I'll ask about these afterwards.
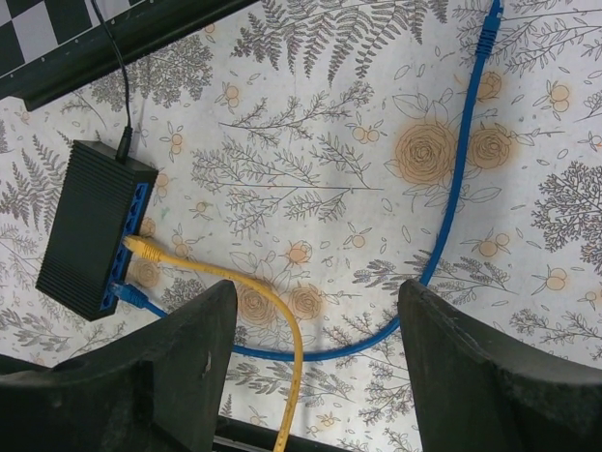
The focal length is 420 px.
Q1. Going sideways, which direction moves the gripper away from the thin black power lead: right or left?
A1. right

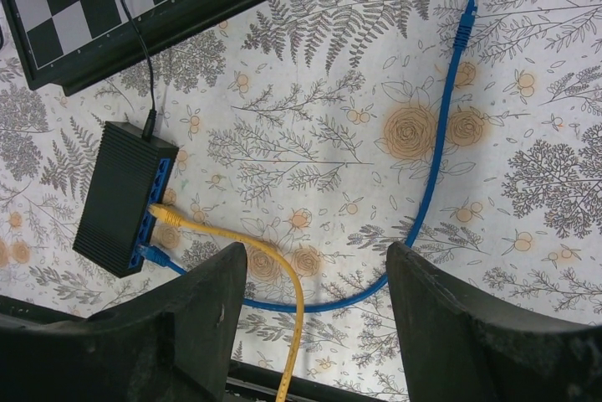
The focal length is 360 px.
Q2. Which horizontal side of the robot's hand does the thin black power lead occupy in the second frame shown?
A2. left

